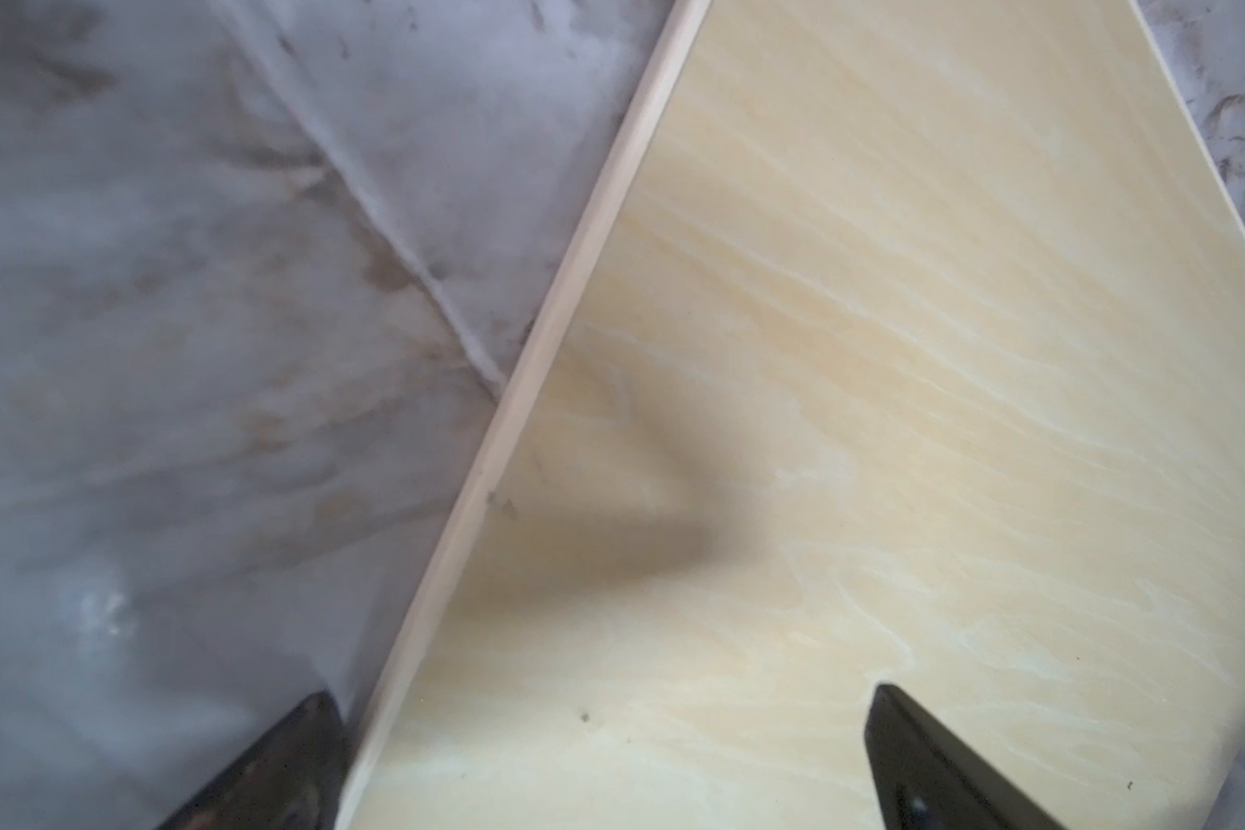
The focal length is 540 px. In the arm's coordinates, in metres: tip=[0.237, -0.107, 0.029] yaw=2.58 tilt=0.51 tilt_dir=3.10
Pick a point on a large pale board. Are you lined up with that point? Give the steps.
Large pale board: at (932, 434)
Going straight down, the gripper lands at: (578, 670)
Error right in the image ≈ 0.099 m
Error up in the image ≈ 0.035 m
Image right, in the arm's axes = (cos(yaw), sin(yaw)) = (cos(2.58), sin(2.58)) = (-0.846, 0.533)
Image up, in the arm's axes = (-sin(yaw), cos(yaw)) = (-0.533, -0.846)
Move = error right * image right + error up * image up = 0.099 * (-0.846, 0.533) + 0.035 * (-0.533, -0.846) = (-0.102, 0.023) m
Target = tip + move = (0.237, -0.107) + (-0.102, 0.023) = (0.135, -0.084) m
Distance to move = sqrt((-0.102)^2 + 0.023^2) = 0.105 m
Lined up (within 0.02 m)? 0.105 >= 0.02, so no
